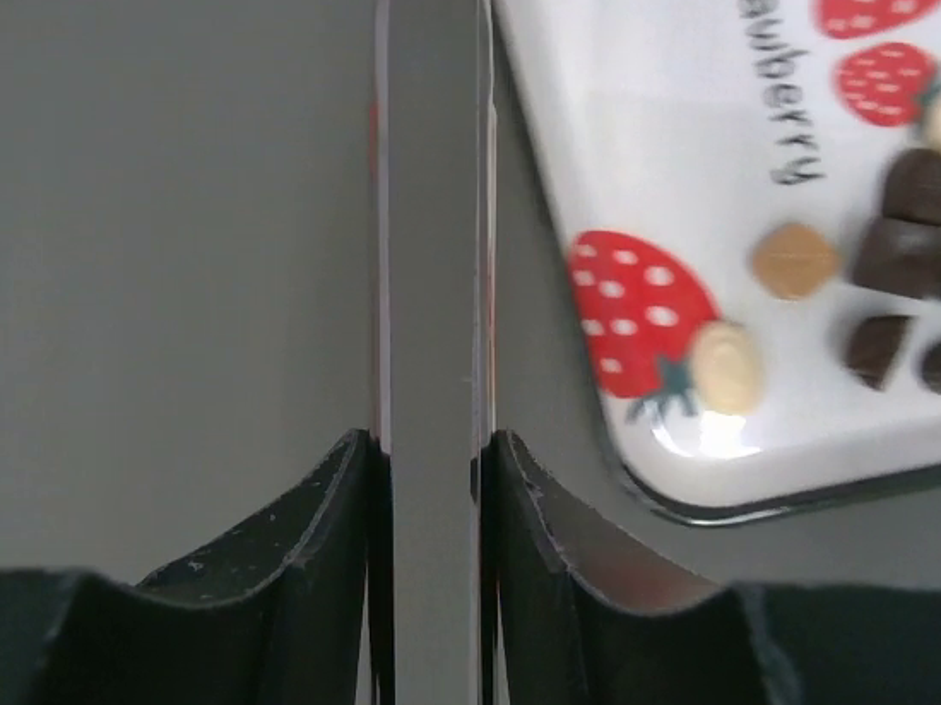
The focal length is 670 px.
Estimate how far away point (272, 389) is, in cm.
31.2
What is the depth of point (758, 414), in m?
0.268
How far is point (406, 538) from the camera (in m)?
0.131
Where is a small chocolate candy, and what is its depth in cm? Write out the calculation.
Pixel: (929, 189)
Opposite edges: (927, 149), (927, 225)
Span in the image = 225 − 149 = 76 px
True span ≈ 2.9 cm
Depth = focal length × true span / span in the image = 670 × 2.9 / 76 = 25.6 cm
